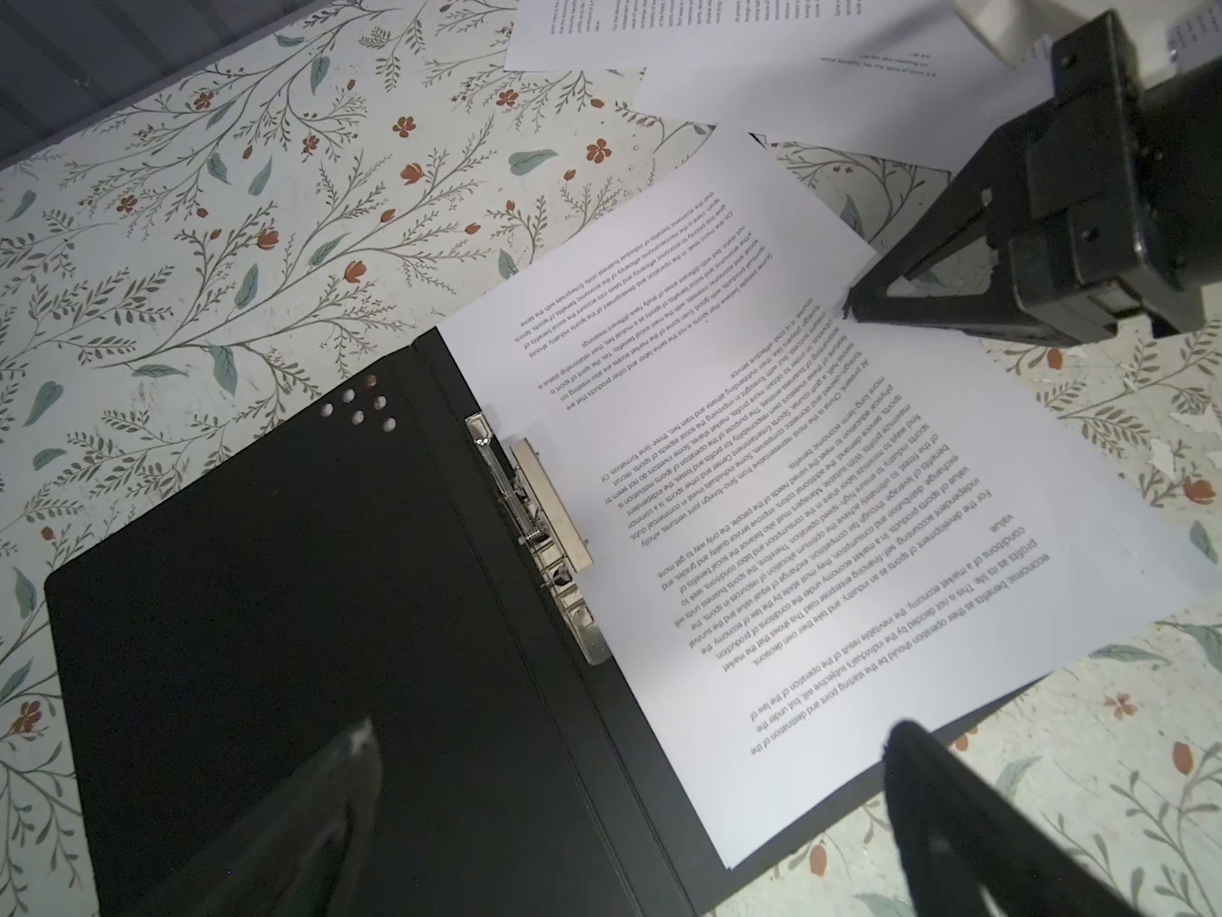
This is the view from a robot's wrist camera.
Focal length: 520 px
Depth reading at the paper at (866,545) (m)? 0.246 m
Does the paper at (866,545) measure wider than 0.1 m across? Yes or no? Yes
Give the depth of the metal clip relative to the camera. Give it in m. 0.264 m
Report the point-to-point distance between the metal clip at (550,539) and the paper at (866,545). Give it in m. 0.155 m
